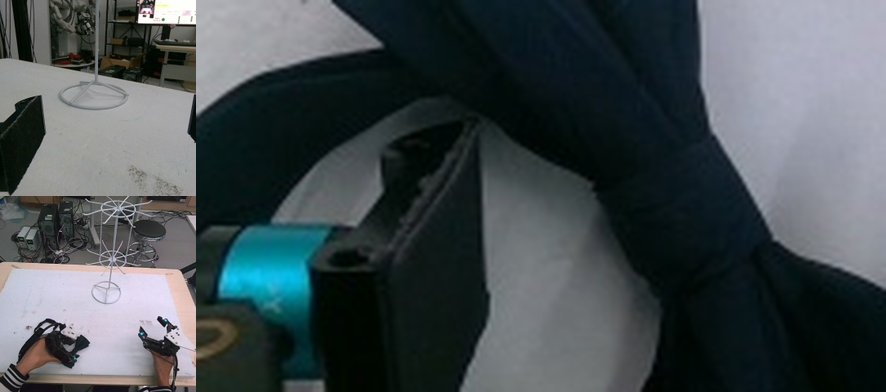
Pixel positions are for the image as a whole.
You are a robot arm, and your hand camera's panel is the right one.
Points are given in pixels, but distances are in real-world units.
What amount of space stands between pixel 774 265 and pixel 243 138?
6.1 cm

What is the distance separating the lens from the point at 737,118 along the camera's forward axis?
4.90 inches

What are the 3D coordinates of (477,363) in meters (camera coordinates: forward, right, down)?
(0.120, -0.009, 0.024)

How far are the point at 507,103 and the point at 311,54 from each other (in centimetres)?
5.1

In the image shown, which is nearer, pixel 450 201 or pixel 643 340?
pixel 450 201

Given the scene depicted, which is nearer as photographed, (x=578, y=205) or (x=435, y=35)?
(x=435, y=35)

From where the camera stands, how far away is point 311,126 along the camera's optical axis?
0.321 ft

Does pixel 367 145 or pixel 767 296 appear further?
pixel 367 145

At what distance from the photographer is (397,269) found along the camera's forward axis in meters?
0.071

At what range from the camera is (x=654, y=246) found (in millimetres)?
90

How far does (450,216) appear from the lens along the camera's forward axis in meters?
0.085

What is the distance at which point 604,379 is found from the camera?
11.9 cm

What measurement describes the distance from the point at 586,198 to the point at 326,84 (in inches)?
1.68

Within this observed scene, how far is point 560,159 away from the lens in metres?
0.092

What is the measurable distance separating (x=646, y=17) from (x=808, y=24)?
45 mm

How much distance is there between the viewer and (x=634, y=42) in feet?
0.309

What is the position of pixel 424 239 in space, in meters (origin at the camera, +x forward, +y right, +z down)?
(0.078, -0.011, 0.004)
